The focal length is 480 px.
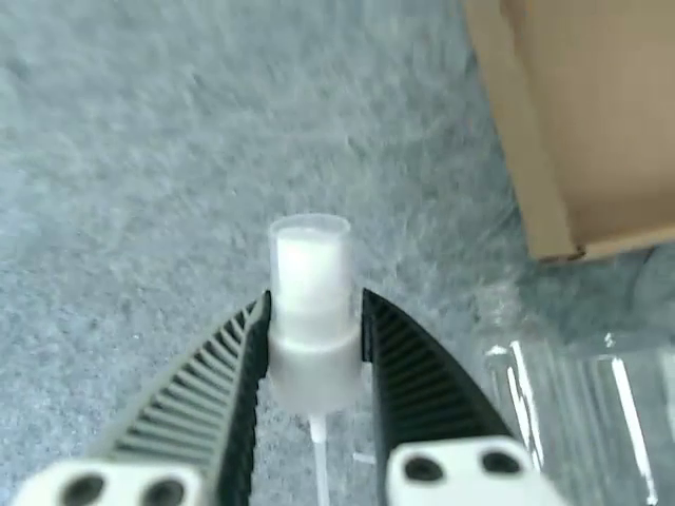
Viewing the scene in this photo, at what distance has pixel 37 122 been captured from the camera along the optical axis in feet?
0.868

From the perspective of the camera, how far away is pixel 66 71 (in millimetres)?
268

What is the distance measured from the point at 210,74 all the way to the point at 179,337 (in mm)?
140

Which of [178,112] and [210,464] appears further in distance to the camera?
[178,112]

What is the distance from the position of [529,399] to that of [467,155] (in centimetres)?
12.3

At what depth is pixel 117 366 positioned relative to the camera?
25.5cm

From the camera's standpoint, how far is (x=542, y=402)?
230 millimetres

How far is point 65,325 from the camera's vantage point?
0.848ft

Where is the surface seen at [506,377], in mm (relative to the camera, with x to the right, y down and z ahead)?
(83, 59, 232)

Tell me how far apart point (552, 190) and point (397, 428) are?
0.486ft

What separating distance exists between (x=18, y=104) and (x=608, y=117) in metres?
0.317

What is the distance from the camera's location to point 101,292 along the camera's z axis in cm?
25.6

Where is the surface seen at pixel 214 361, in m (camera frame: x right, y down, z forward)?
(-0.026, 0.023, 0.102)

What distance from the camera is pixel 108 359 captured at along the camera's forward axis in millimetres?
256

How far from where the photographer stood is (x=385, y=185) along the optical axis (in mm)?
242

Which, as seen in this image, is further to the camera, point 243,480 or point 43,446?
point 43,446

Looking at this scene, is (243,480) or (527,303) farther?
(527,303)

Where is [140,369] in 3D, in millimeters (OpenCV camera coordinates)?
(-104, 60, 254)

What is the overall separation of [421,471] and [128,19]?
28.7cm

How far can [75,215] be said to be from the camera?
257mm

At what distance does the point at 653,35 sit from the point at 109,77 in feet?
0.943
